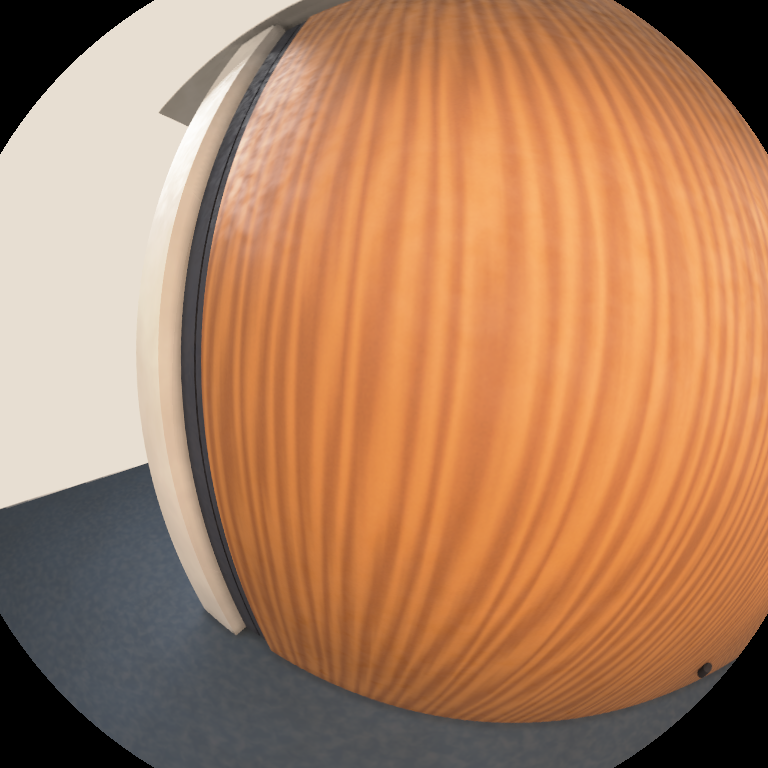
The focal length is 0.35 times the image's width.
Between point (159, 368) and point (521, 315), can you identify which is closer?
point (521, 315)

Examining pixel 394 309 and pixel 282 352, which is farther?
pixel 282 352

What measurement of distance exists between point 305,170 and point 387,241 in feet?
0.75

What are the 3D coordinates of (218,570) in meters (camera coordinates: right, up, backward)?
(-0.582, -0.656, -0.661)

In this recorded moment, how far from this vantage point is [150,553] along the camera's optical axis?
0.92m

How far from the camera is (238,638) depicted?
649mm

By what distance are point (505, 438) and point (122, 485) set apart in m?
2.75

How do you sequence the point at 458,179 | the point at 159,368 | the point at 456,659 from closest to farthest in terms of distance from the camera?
the point at 458,179 → the point at 456,659 → the point at 159,368

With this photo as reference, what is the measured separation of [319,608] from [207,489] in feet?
1.40

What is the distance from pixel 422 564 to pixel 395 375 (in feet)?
0.94

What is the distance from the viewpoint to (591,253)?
0.22 m

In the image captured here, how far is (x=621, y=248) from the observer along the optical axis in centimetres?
20.3

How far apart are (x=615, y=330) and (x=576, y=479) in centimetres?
18.2

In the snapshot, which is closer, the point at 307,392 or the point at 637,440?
the point at 637,440

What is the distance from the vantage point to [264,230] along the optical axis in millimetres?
384

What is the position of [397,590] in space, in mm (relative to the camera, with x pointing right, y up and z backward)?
(23, -351, -365)

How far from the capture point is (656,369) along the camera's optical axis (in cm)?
20.4

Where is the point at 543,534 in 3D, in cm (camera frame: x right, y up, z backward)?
(21.0, -19.9, -27.4)

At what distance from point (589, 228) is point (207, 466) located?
2.877 feet

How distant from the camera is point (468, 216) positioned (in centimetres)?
27.0

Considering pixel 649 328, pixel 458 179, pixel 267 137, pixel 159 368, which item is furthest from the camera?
pixel 159 368

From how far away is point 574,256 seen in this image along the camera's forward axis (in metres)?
0.23

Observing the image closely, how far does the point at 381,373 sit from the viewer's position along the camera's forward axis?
1.093 feet
